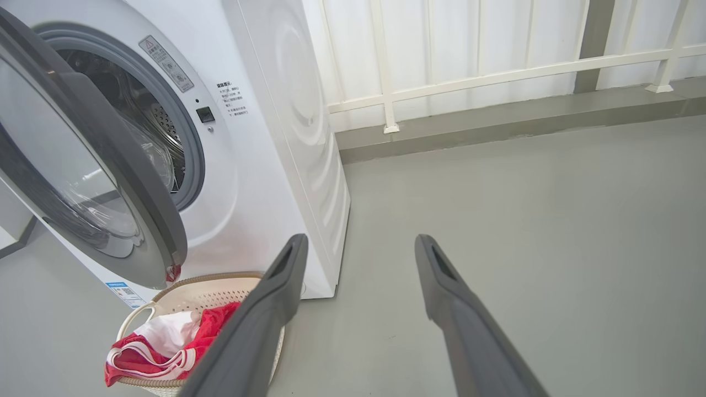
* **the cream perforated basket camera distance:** 648 millimetres
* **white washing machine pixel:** <276, 166>
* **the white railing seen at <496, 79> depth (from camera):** 1190 millimetres
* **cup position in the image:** not found
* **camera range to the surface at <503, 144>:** 1123 millimetres
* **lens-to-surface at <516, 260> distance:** 637 millimetres
